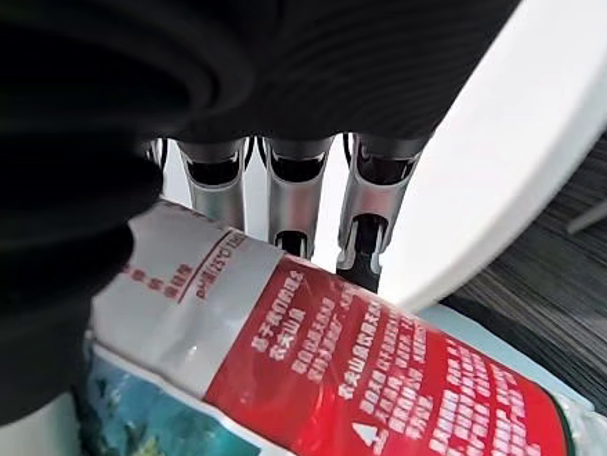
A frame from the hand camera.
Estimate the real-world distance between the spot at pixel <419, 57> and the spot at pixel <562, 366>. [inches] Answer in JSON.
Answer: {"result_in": 33.5}
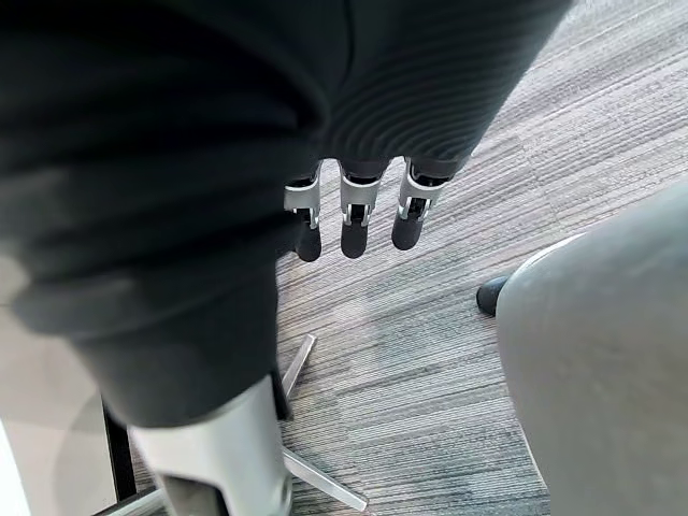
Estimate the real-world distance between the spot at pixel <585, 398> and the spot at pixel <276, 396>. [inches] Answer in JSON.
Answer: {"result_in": 5.6}
